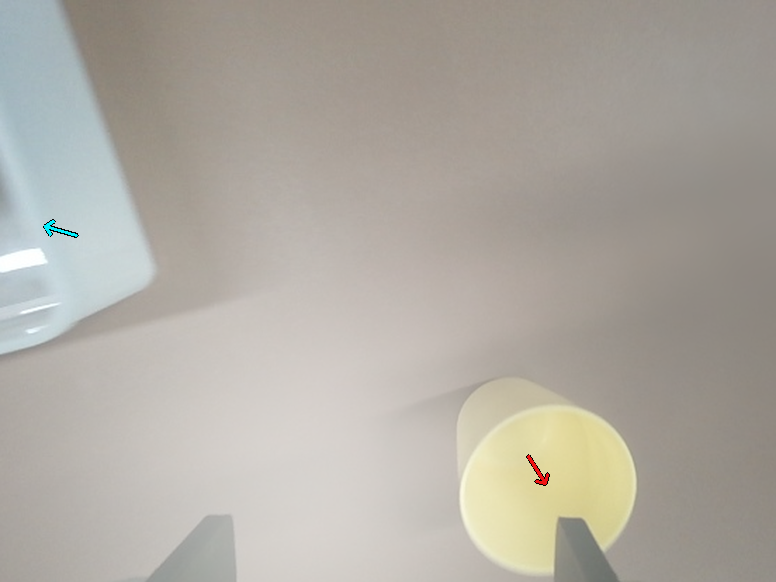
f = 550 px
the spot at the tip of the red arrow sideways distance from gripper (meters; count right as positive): 0.070
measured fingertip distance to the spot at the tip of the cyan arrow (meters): 0.155
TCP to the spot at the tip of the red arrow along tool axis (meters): 0.118
